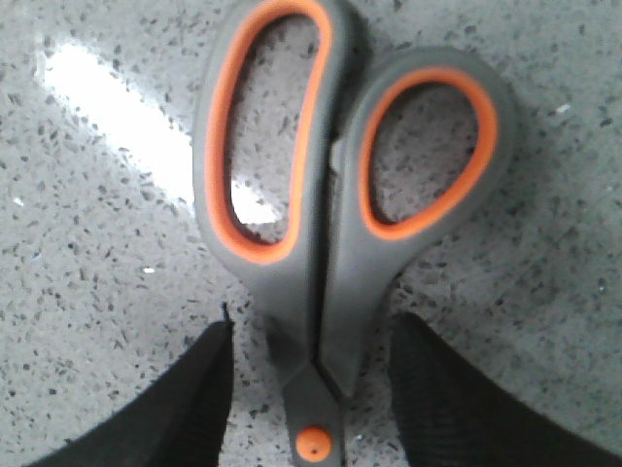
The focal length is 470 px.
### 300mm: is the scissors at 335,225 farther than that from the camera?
no

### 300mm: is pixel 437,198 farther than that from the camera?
no

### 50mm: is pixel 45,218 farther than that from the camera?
yes

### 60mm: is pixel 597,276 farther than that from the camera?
yes

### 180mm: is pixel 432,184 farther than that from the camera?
no

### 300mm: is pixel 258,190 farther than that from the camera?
no

